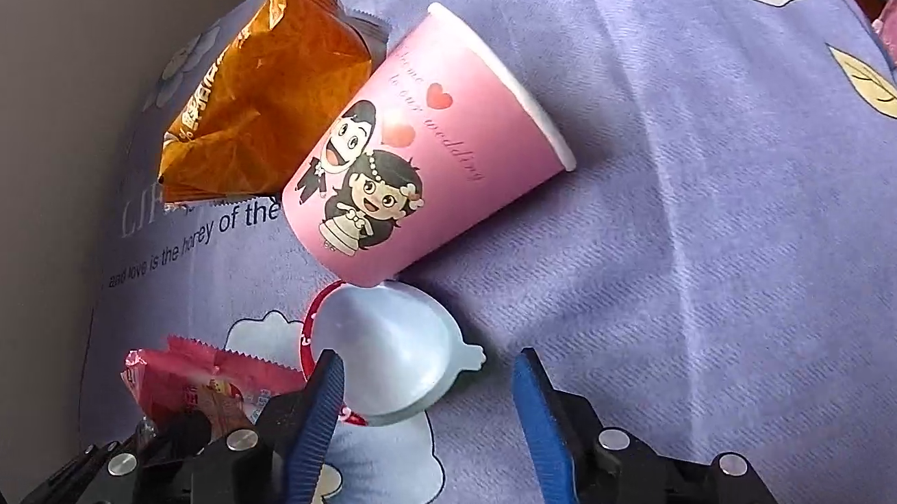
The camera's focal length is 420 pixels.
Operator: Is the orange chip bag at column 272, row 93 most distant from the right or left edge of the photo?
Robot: Right
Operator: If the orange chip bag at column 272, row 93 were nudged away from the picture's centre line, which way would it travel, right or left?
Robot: Left
